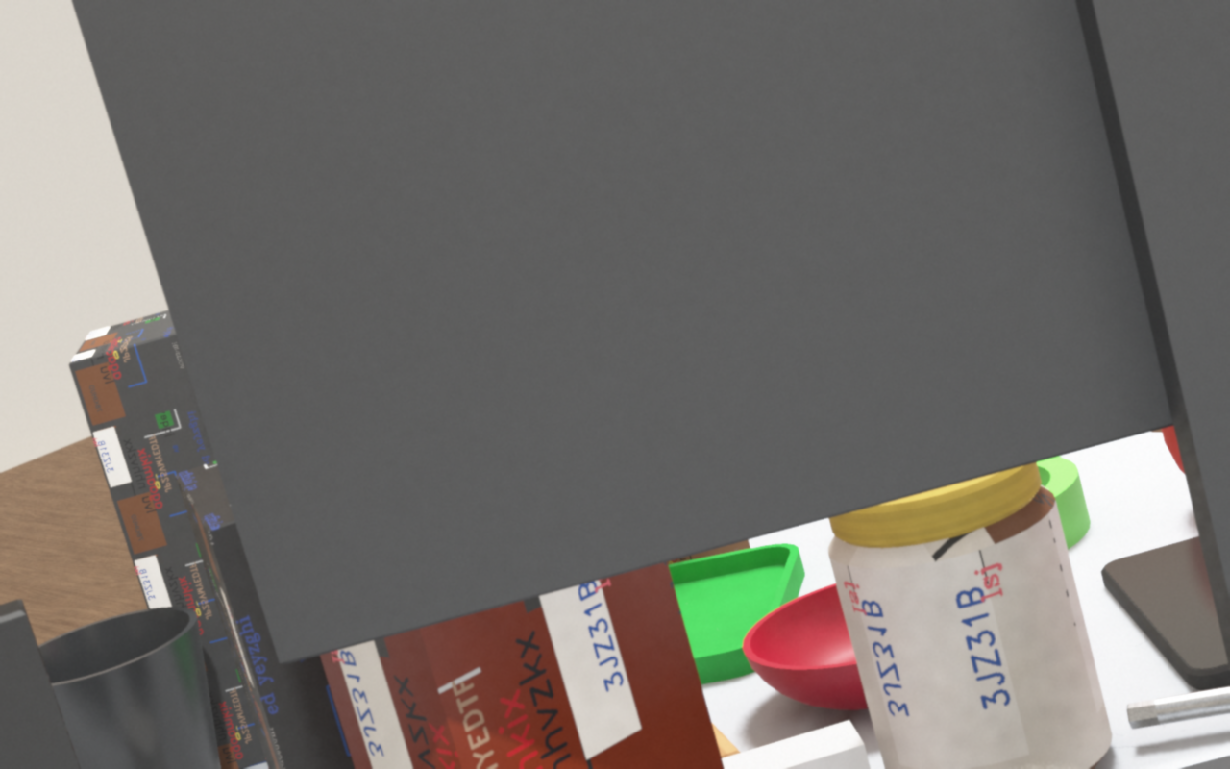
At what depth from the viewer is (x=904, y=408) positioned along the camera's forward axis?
2.443ft

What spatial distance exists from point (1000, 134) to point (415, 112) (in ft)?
0.522

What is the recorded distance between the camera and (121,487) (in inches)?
43.86

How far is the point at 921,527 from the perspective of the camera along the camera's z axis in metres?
0.866

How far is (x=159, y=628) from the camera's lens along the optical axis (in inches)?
43.84

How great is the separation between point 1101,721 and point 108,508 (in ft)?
13.974

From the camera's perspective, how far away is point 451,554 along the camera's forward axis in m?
0.750

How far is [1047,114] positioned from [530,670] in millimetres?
231

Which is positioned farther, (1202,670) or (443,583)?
(1202,670)

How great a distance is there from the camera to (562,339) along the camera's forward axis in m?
0.738

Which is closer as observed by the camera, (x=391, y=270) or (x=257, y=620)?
(x=391, y=270)

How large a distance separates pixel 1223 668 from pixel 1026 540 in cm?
11.6

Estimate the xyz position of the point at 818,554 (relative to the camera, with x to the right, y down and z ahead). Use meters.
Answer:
(0.093, 0.077, 1.218)

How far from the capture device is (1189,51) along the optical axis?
0.699 metres

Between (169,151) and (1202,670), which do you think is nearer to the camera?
(169,151)

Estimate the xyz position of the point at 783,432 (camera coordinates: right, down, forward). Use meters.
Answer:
(0.047, 0.013, 0.745)

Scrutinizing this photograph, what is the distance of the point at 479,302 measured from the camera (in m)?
0.735
